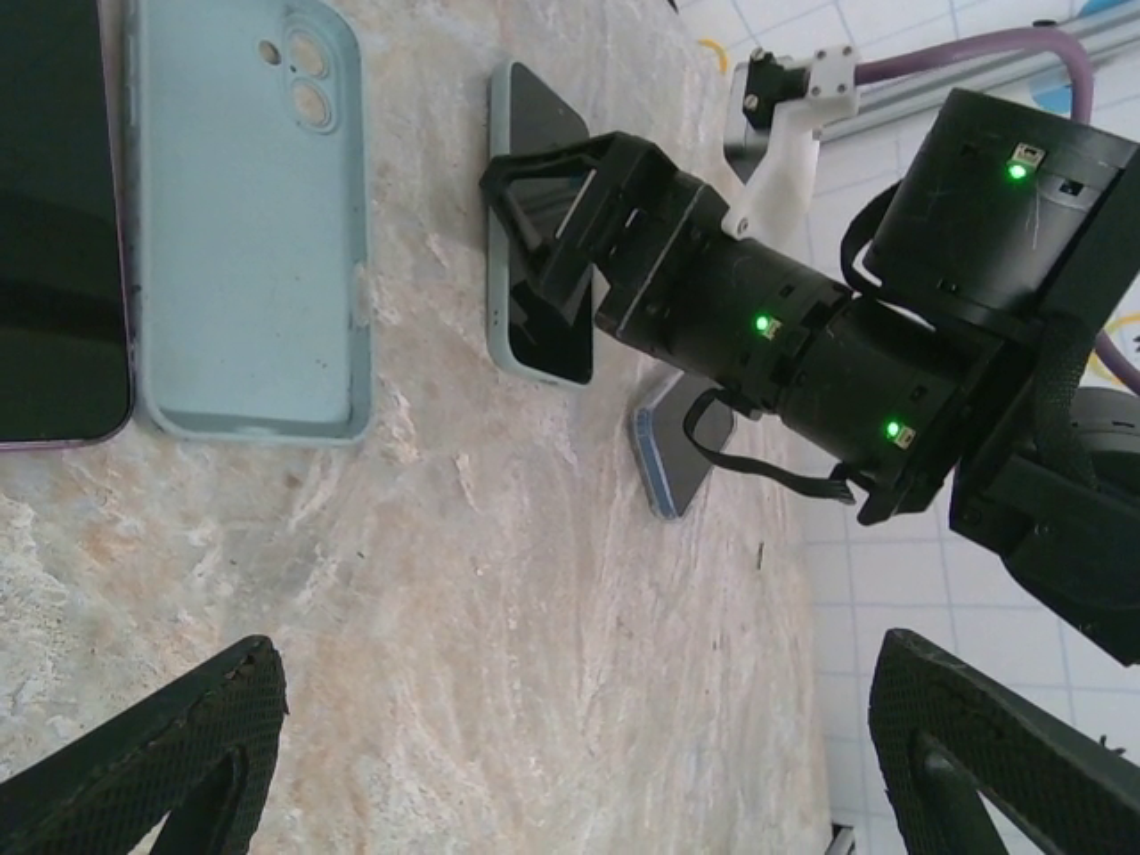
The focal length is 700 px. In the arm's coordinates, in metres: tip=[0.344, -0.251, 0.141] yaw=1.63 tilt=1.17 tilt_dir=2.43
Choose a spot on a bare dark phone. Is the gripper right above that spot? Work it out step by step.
Bare dark phone: at (56, 216)
Where the gripper would land: (102, 644)
Gap right in the image ≈ -0.027 m
Gap up in the image ≈ 0.096 m
Image right, in the arm's axes = (cos(yaw), sin(yaw)) = (cos(1.63), sin(1.63)) = (-0.059, 0.998)
Image up, in the arm's axes = (-sin(yaw), cos(yaw)) = (-0.998, -0.059)
Move = gap right * image right + gap up * image up = -0.027 * (-0.059, 0.998) + 0.096 * (-0.998, -0.059) = (-0.094, -0.033) m
Target = tip + move = (0.344, -0.251) + (-0.094, -0.033) = (0.250, -0.284) m
Distance to move = sqrt((-0.094)^2 + (-0.033)^2) = 0.100 m
Lined up (within 0.02 m)? 0.100 >= 0.02, so no
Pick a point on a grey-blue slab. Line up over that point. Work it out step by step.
Grey-blue slab: at (672, 464)
Where the gripper would land: (102, 644)
Gap right in the image ≈ 0.287 m
Gap up in the image ≈ 0.087 m
Image right, in the arm's axes = (cos(yaw), sin(yaw)) = (cos(1.63), sin(1.63)) = (-0.059, 0.998)
Image up, in the arm's axes = (-sin(yaw), cos(yaw)) = (-0.998, -0.059)
Move = gap right * image right + gap up * image up = 0.287 * (-0.059, 0.998) + 0.087 * (-0.998, -0.059) = (-0.104, 0.281) m
Target = tip + move = (0.344, -0.251) + (-0.104, 0.281) = (0.240, 0.030) m
Distance to move = sqrt((-0.104)^2 + 0.281^2) = 0.300 m
Lined up before the move (within 0.02 m)? 0.300 >= 0.02, so no
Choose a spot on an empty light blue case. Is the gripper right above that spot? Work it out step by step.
Empty light blue case: at (250, 232)
Where the gripper would land: (102, 644)
Gap right in the image ≈ 0.024 m
Gap up in the image ≈ 0.119 m
Image right, in the arm's axes = (cos(yaw), sin(yaw)) = (cos(1.63), sin(1.63)) = (-0.059, 0.998)
Image up, in the arm's axes = (-sin(yaw), cos(yaw)) = (-0.998, -0.059)
Move = gap right * image right + gap up * image up = 0.024 * (-0.059, 0.998) + 0.119 * (-0.998, -0.059) = (-0.120, 0.017) m
Target = tip + move = (0.344, -0.251) + (-0.120, 0.017) = (0.224, -0.234) m
Distance to move = sqrt((-0.120)^2 + 0.017^2) = 0.121 m
Lined up (within 0.02 m)? 0.121 >= 0.02, so no
